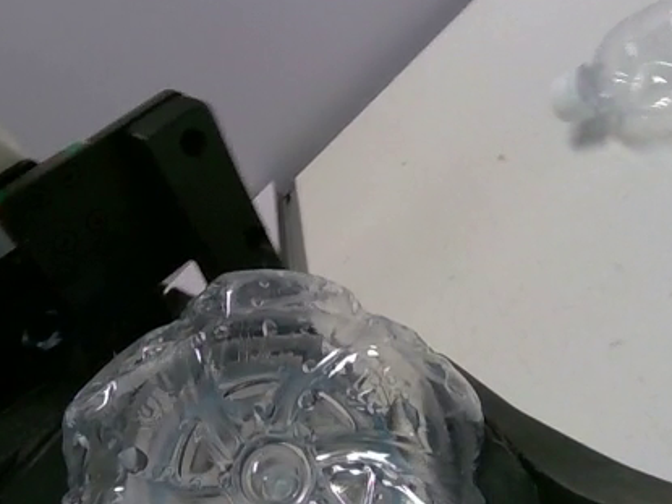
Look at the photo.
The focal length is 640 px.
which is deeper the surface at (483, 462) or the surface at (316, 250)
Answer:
The surface at (316, 250).
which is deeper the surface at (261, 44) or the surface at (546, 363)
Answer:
The surface at (261, 44).
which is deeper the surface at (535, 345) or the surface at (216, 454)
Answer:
The surface at (535, 345).
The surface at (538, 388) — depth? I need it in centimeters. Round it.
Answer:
Approx. 35 cm.
